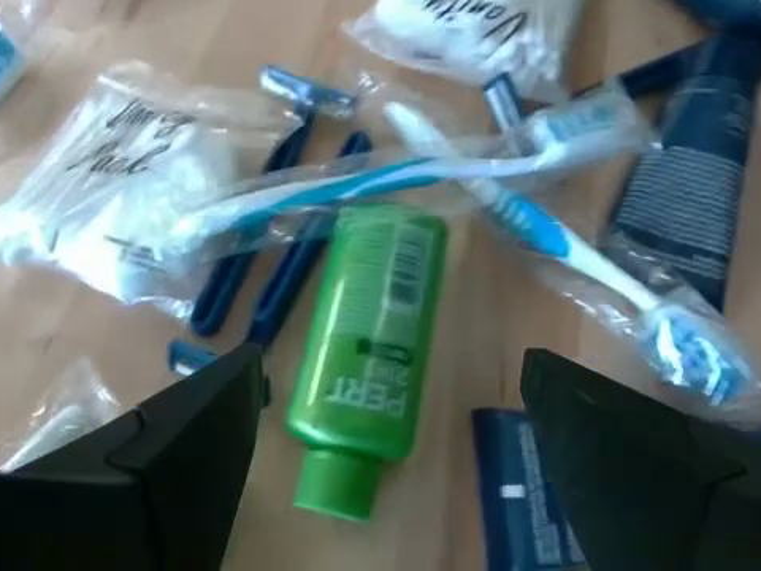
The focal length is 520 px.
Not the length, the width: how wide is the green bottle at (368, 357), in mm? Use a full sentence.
The true width of the green bottle at (368, 357) is 36 mm.

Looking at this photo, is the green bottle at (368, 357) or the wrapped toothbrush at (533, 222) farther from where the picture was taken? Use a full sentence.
Of the green bottle at (368, 357) and the wrapped toothbrush at (533, 222), the more distant from the viewpoint is the wrapped toothbrush.

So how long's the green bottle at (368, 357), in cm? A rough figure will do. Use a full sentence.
In real life, the green bottle at (368, 357) is about 10 cm long.

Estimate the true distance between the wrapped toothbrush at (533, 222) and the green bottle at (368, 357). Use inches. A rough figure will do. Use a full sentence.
Going straight from the wrapped toothbrush at (533, 222) to the green bottle at (368, 357) covers 3 in.

